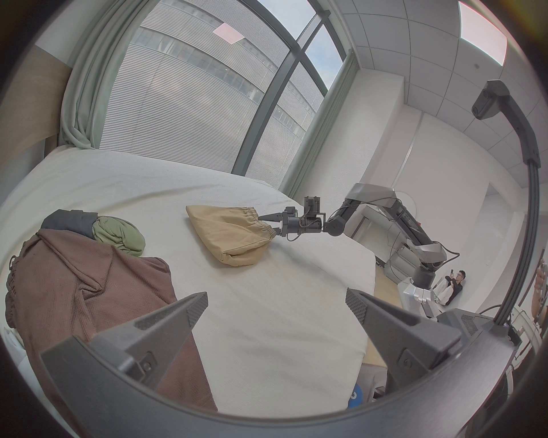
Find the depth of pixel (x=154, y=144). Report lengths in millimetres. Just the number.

878

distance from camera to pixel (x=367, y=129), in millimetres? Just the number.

1679

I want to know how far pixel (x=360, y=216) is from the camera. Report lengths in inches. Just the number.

91.4

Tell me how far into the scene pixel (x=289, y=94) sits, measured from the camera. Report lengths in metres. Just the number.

1.381

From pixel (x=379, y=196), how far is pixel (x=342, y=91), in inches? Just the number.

91.7

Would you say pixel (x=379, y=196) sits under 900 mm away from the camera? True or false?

True

